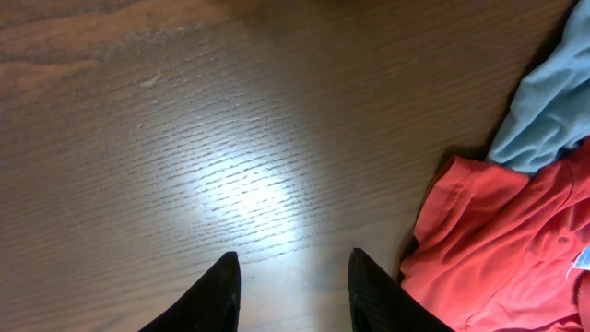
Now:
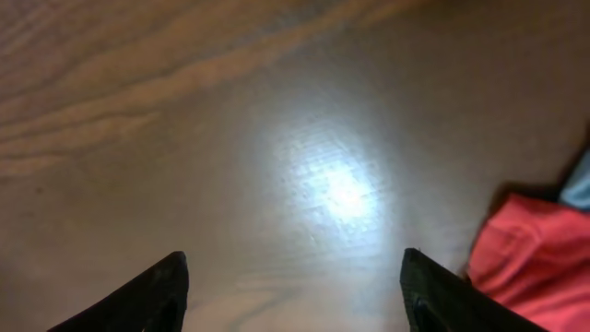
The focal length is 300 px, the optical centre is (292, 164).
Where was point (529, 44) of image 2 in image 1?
[479, 22]
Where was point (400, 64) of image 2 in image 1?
[380, 27]
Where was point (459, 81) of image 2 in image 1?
[426, 49]
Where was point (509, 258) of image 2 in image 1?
[451, 213]
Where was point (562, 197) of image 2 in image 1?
[489, 157]
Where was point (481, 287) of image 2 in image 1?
[428, 243]
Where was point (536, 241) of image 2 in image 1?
[471, 194]
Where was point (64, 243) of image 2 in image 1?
out of view
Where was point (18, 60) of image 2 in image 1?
out of view
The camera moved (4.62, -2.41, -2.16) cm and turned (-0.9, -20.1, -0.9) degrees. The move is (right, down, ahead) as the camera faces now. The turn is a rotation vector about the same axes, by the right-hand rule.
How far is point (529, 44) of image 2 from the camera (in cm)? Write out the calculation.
In image 1: (479, 22)
Lens distortion: small
Without the rotation = (479, 22) rotated by (0.9, 20.1, 0.9) degrees = (684, -35)
Parallax in x = 684 - 529 = 155 px
Pixels from centre = 684 - 292 = 392 px
Depth = (focal length * move right - pixels from centre * move ahead) / parallax = (300 * 4.62 - 392 * (-2.16)) / 155 = (1386 - (-846.72)) / 155 = 2232.72 / 155 = 14.4 cm
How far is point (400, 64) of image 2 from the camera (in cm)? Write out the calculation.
In image 1: (380, 27)
Lens distortion: small
Without the rotation = (380, 27) rotated by (0.9, 20.1, 0.9) degrees = (518, -4)
Parallax in x = 518 - 400 = 118 px
Pixels from centre = 518 - 292 = 226 px
Depth = (focal length * move right - pixels from centre * move ahead) / parallax = (300 * 4.62 - 226 * (-2.16)) / 118 = (1386 - (-488.16)) / 118 = 1874.16 / 118 = 15.9 cm
